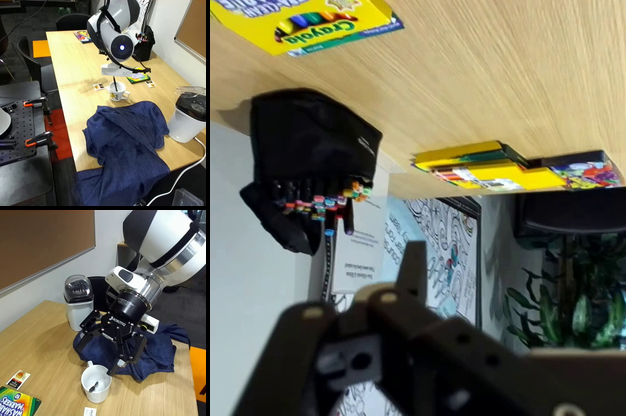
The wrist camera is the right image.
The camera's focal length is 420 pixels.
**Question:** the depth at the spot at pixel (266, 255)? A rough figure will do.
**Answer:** approximately 881 mm

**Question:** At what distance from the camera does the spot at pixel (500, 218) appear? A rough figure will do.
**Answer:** approximately 2396 mm

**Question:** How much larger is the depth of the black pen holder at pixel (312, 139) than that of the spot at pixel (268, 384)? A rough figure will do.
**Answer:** approximately 526 mm

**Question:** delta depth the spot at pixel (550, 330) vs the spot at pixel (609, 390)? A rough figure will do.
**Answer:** approximately 1925 mm

